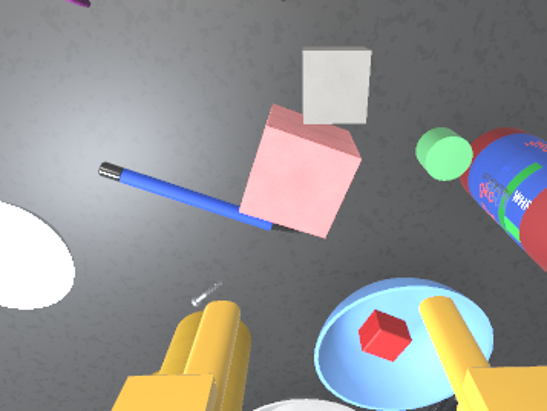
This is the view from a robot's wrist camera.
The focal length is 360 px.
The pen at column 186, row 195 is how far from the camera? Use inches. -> 9.8 inches
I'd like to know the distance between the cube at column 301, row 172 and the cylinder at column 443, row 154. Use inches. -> 3.7 inches
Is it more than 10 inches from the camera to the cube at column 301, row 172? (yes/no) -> no
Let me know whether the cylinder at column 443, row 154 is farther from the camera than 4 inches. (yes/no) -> yes
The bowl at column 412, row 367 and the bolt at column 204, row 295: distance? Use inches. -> 7.5 inches
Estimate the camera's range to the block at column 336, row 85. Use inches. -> 7.5 inches
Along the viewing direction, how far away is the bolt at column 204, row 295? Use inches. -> 11.5 inches
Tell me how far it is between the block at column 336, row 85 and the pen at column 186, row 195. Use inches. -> 4.8 inches
